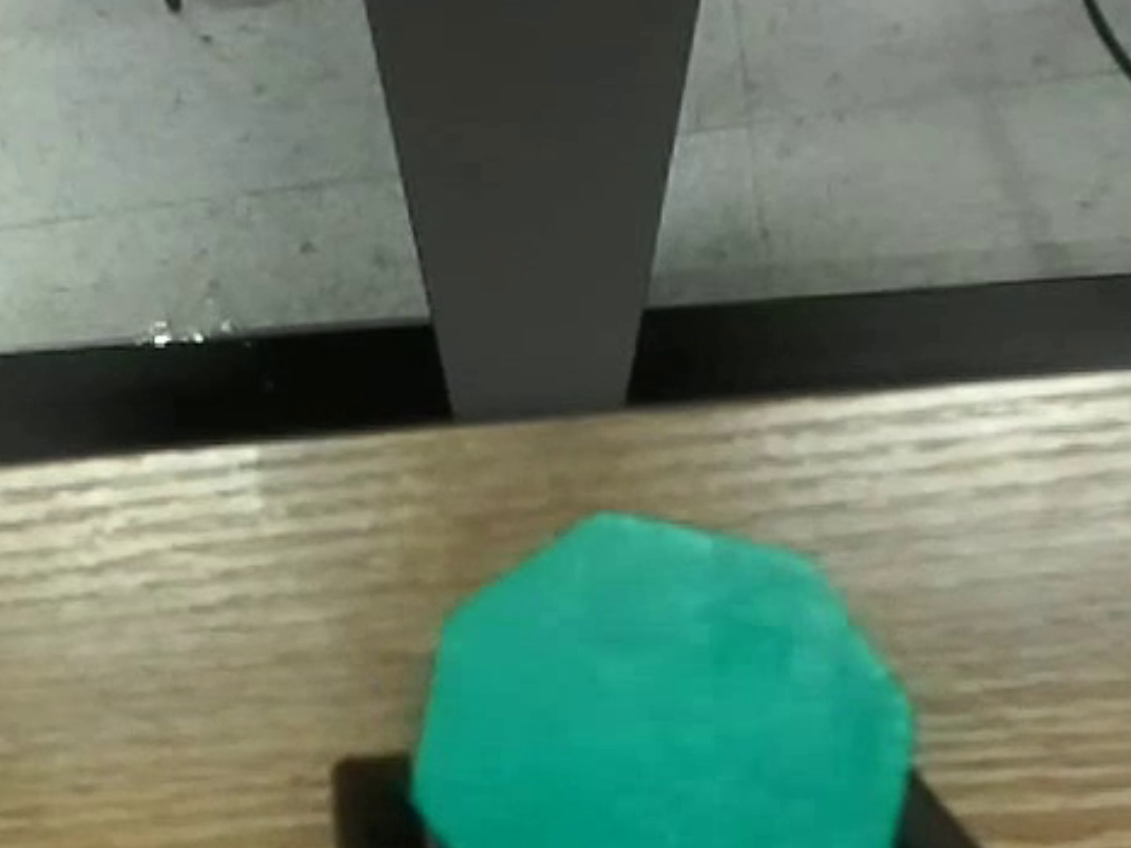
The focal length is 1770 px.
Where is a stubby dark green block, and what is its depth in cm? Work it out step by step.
Position in the image: (665, 752)
Opposite edges: (428, 708), (901, 810)
Size in pixels = √((901 - 428)² + (810 - 708)²) = 484 px
Actual size ≈ 3.9 cm
Distance from the camera = focal length × actual size / size in pixels = 1770 × 3.9 / 484 = 14.3 cm
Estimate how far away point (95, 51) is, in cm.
95.4
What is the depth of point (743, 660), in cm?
14.6
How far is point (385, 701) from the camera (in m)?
0.20
